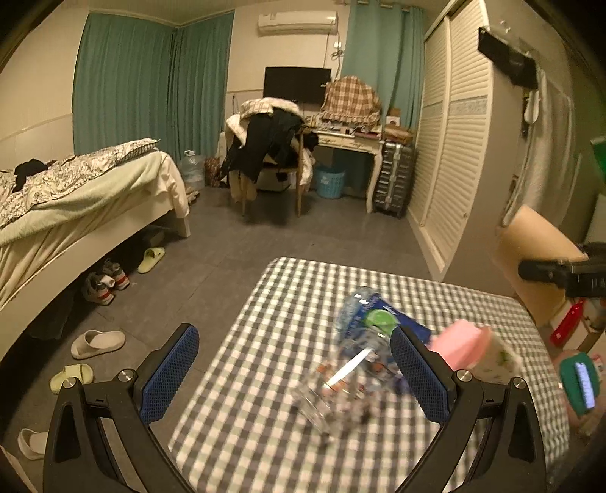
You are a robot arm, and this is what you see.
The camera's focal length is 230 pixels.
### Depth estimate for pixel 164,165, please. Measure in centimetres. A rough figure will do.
Depth: 109 cm.

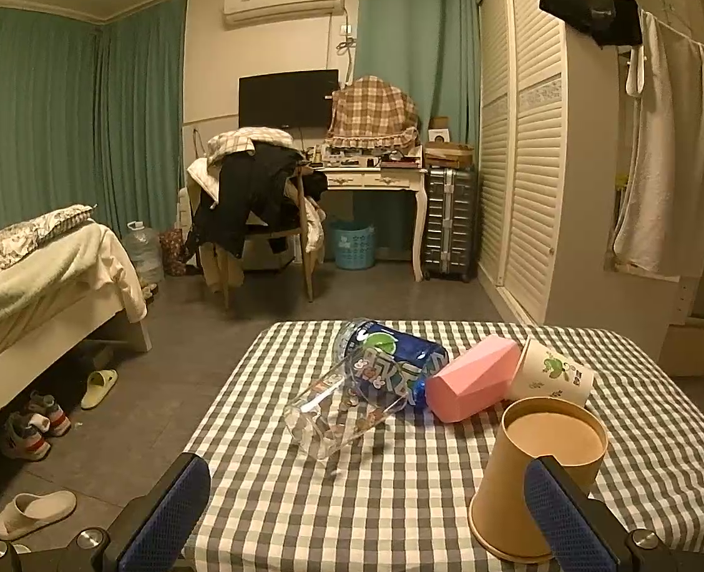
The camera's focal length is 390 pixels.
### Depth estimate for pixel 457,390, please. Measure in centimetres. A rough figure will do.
Depth: 32 cm.

